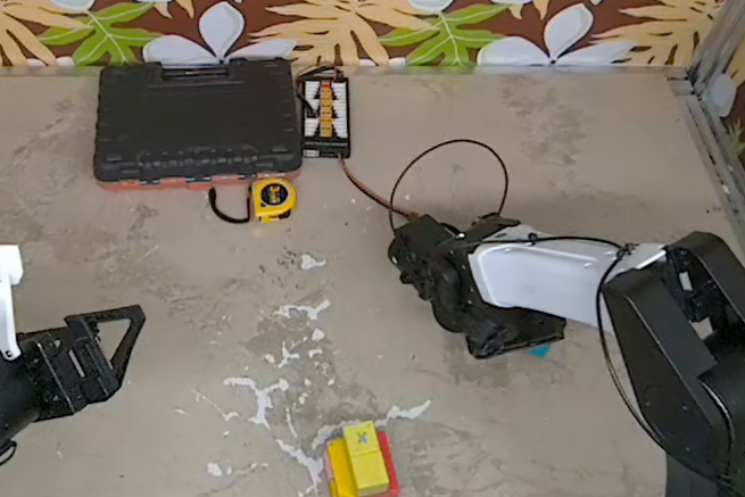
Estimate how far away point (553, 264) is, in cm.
63.7
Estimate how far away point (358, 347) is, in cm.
95.6
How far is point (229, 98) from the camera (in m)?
1.154
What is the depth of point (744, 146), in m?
1.184
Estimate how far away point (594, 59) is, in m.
1.258
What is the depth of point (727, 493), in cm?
55.7
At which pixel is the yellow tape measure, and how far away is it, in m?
(274, 197), 1.057 m
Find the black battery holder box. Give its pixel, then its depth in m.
(325, 101), 1.168 m
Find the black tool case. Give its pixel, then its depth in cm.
(199, 121), 113.3 cm
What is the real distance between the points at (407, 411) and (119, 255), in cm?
39.1
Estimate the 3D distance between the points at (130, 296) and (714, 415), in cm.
65.6
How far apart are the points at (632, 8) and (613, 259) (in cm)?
70.8
